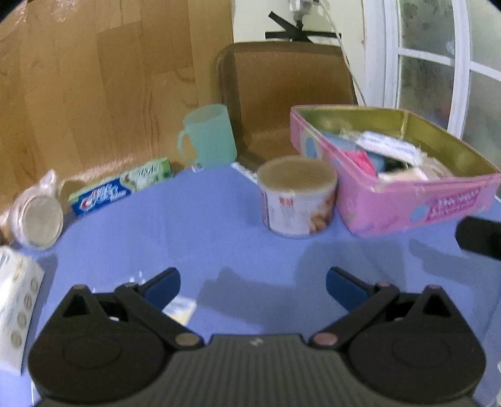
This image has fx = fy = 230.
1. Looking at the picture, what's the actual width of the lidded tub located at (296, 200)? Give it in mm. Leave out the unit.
72
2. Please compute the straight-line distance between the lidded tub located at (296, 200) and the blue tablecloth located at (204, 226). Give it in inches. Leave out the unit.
4.6
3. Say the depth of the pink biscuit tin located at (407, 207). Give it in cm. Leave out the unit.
20.3
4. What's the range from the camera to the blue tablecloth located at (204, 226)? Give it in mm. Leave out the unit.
267
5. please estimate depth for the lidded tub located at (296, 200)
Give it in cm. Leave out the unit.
21.1
